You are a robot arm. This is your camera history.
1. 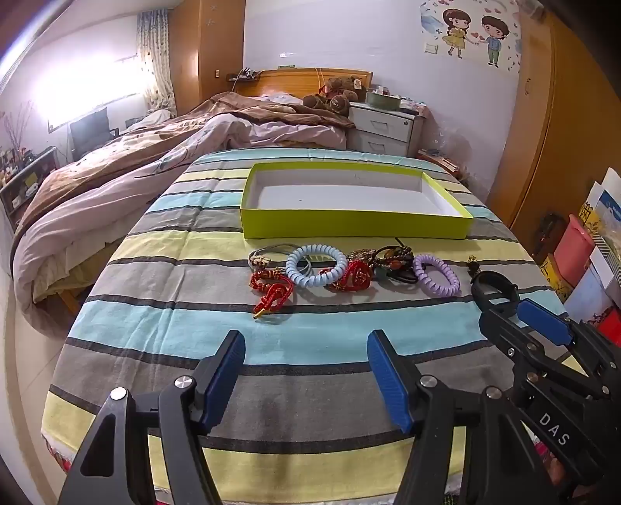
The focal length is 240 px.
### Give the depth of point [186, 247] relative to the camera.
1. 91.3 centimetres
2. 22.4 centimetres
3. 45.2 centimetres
2.

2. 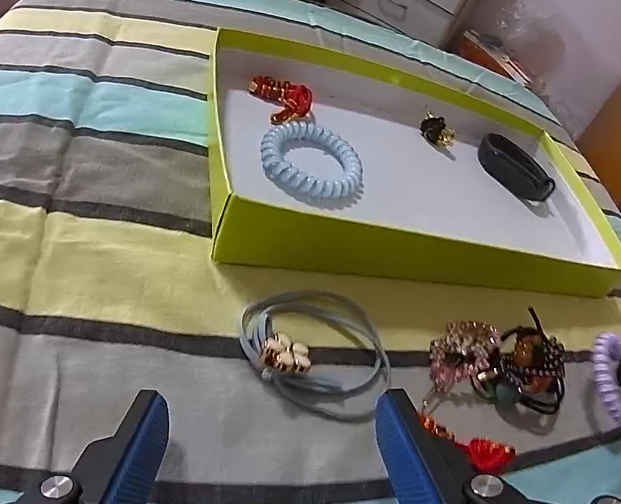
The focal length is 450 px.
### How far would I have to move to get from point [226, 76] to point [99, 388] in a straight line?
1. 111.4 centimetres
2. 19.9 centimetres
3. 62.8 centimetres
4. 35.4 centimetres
2.

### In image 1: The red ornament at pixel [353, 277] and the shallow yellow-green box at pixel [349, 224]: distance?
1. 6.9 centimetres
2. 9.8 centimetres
1.

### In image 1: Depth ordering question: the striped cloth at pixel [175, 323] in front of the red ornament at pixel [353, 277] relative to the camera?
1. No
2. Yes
2.

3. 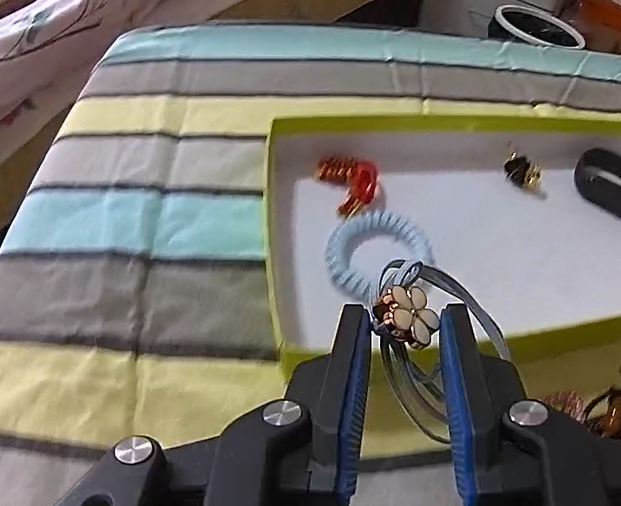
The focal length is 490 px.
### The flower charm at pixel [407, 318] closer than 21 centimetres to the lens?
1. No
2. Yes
2.

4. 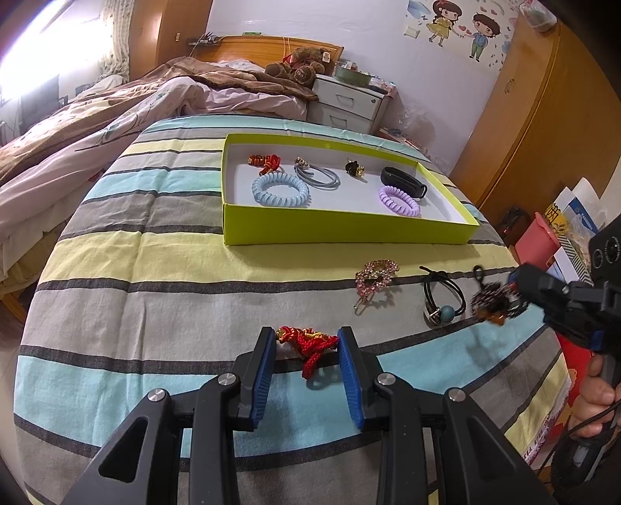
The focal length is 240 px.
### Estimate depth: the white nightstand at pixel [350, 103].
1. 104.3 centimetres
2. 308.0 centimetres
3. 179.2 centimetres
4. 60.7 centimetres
1.

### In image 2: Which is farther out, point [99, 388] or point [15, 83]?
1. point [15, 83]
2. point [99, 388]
1.

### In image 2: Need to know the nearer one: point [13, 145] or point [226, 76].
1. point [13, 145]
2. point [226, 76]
1.

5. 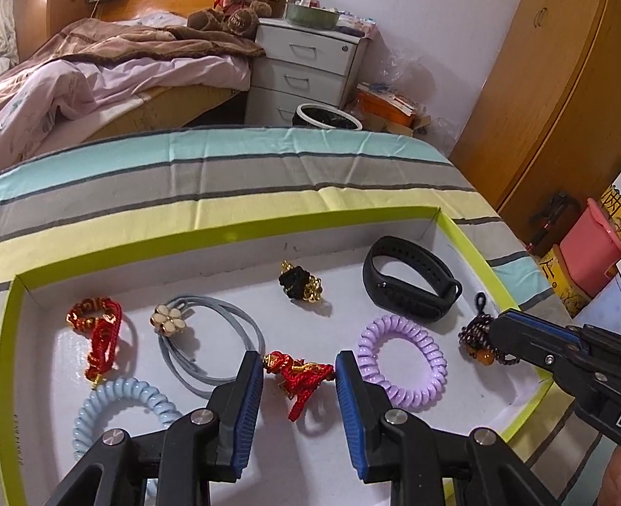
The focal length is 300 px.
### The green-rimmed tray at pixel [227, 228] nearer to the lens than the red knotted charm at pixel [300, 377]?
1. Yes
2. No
2.

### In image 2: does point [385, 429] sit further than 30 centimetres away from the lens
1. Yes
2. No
2.

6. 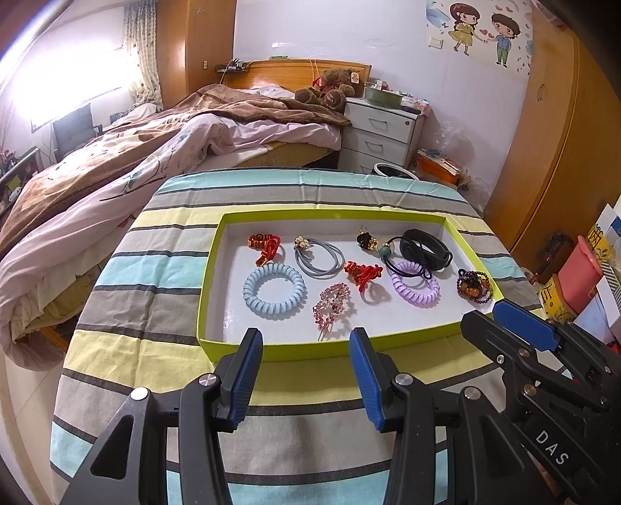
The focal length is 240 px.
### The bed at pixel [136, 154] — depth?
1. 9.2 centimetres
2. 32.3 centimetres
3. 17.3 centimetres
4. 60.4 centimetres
4.

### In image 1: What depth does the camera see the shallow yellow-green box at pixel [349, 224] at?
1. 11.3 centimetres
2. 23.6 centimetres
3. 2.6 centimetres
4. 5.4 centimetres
2.

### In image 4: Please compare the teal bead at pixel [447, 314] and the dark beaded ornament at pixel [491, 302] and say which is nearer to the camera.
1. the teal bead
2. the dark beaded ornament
2.

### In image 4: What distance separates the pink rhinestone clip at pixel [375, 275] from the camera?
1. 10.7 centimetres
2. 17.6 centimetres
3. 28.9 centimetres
2.

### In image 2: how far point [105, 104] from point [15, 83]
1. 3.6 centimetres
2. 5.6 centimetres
2.

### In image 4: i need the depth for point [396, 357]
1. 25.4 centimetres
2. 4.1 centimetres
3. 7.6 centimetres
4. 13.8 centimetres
4.

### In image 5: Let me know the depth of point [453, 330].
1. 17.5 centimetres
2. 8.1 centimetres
1.

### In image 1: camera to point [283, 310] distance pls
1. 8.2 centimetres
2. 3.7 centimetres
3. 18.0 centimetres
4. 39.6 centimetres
3.

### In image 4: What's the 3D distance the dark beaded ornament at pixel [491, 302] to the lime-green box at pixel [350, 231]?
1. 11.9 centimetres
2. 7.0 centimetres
1.

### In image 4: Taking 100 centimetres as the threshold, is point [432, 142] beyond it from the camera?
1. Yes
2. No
1.

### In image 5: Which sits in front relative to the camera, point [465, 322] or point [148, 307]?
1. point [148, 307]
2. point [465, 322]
1.

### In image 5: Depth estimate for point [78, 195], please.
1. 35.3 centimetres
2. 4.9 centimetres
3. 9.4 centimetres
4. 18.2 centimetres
4.

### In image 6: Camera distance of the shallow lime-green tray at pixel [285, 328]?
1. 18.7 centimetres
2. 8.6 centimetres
1.

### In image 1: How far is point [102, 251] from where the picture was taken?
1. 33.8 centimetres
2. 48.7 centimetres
2.

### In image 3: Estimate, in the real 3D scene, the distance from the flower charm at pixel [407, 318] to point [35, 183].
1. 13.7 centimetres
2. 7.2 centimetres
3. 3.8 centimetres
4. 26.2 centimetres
4.

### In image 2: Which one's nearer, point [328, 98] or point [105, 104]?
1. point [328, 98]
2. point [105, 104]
2.

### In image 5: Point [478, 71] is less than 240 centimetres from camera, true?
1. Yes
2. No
1.

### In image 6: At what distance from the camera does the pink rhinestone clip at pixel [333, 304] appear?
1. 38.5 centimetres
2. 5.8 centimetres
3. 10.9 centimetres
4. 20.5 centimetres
4.

